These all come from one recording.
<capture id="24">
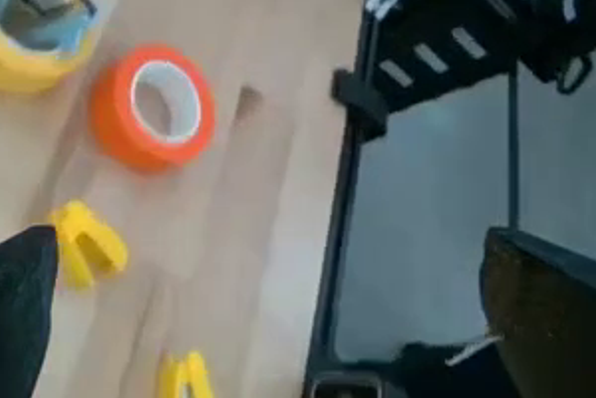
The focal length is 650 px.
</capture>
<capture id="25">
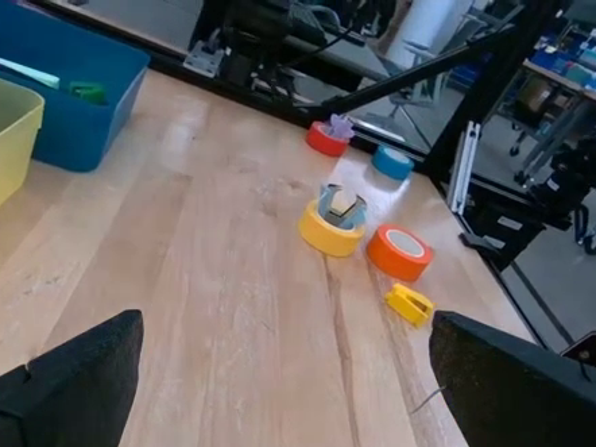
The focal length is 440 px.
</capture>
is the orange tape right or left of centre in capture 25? Right
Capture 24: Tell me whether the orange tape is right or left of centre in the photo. Left
